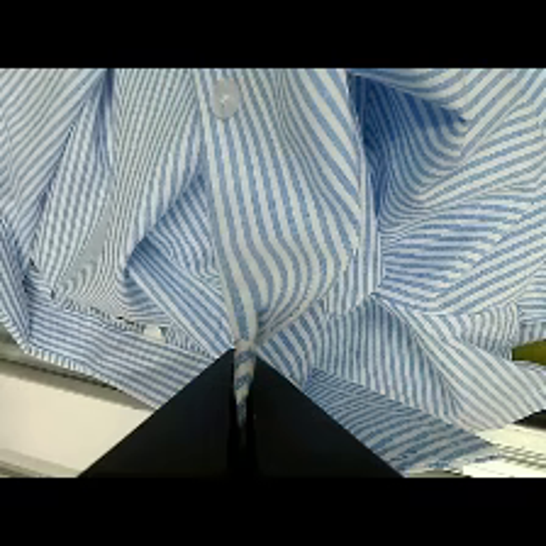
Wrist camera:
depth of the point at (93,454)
39.3 cm
